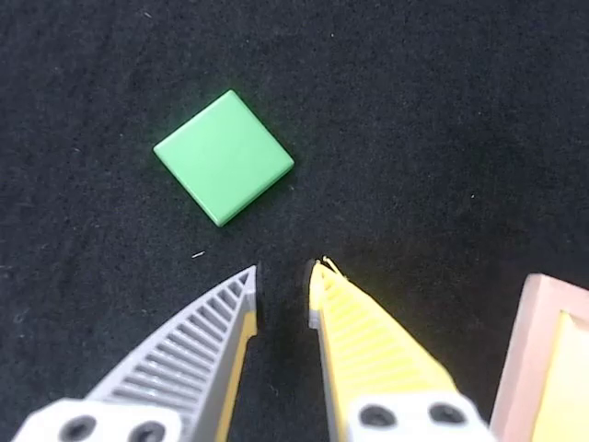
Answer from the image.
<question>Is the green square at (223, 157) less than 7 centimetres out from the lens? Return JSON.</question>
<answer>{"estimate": false}</answer>
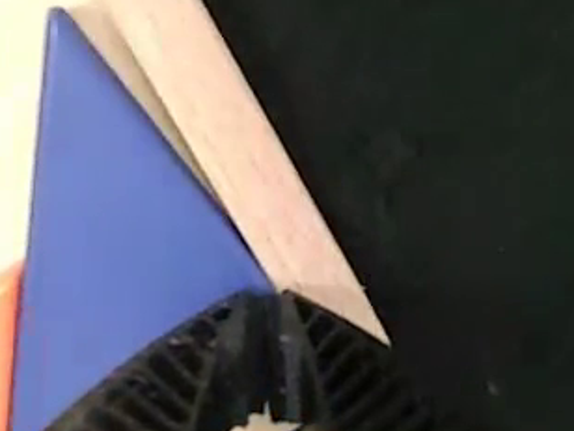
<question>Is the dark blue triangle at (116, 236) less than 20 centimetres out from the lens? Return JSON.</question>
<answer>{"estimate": true}</answer>
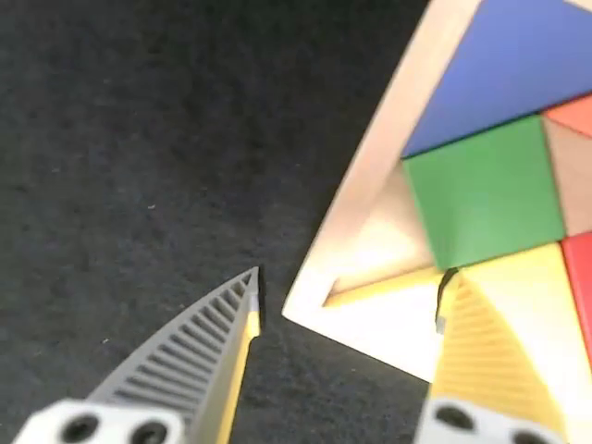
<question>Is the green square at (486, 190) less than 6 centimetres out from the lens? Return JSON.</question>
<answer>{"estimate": false}</answer>
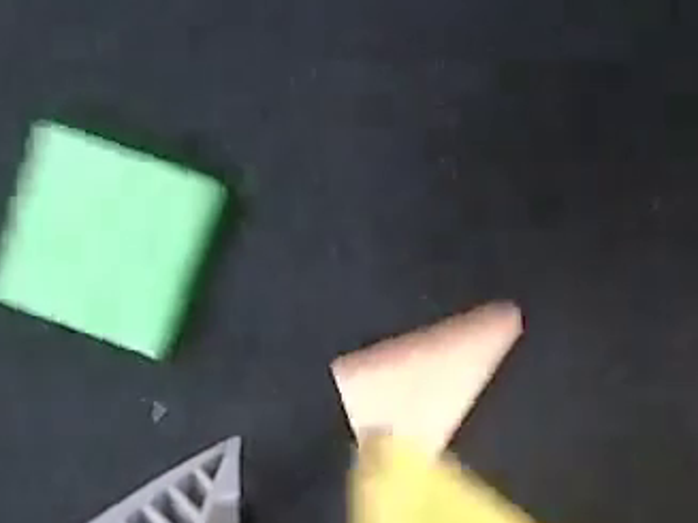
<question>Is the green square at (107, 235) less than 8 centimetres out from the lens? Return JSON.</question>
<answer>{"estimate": false}</answer>
